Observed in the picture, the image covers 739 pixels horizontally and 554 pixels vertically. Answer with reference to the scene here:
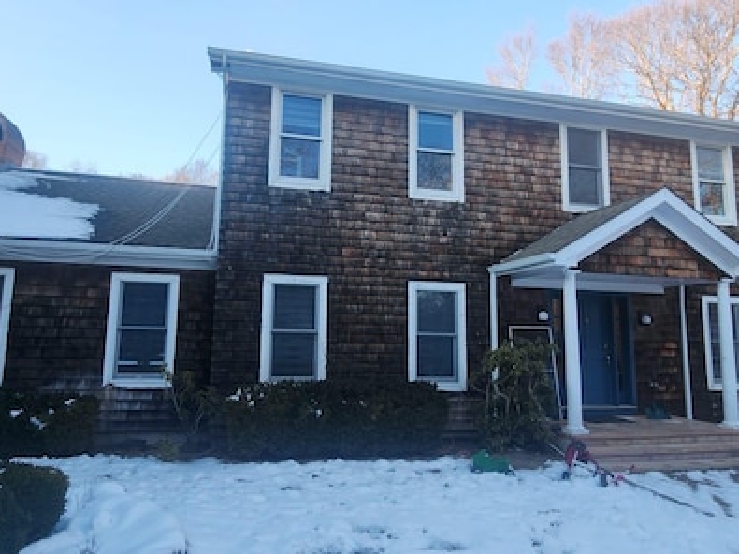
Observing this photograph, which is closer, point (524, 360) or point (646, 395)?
point (524, 360)

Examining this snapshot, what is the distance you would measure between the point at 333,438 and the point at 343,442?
0.44 feet

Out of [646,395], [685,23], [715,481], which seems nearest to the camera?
[715,481]

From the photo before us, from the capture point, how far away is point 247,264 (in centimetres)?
804

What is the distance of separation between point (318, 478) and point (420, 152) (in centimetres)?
511

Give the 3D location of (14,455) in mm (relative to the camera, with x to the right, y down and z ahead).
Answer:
(-4304, 2160, 6860)

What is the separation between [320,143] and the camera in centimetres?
858

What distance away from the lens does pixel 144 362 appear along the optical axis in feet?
26.2

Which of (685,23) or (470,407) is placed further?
(685,23)

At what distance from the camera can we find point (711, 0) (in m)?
21.0

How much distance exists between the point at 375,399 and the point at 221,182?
3.70 meters

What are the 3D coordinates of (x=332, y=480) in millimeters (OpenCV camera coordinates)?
(-406, 2173, 6182)

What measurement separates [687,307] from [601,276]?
99.8 inches

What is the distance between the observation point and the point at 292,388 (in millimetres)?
7371

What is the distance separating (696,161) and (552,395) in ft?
17.3

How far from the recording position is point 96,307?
785 cm

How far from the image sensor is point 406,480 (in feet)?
20.5

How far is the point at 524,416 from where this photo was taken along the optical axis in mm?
7867

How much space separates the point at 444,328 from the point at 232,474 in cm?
383

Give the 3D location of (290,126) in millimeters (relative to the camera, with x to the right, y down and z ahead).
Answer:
(-1172, -2235, 8537)

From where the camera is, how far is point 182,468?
6557 millimetres

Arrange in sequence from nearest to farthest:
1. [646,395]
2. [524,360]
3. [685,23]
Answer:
1. [524,360]
2. [646,395]
3. [685,23]

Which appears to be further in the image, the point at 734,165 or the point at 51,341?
the point at 734,165
